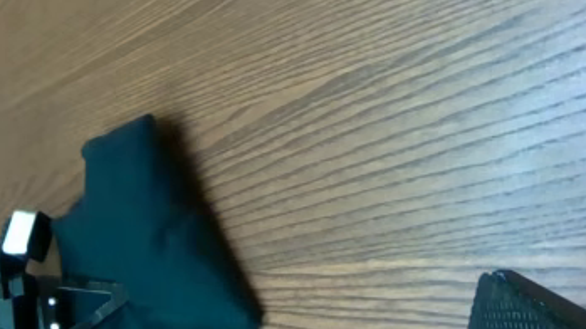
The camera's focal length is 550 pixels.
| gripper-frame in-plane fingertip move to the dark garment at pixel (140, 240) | Left 62 mm and down 202 mm. |
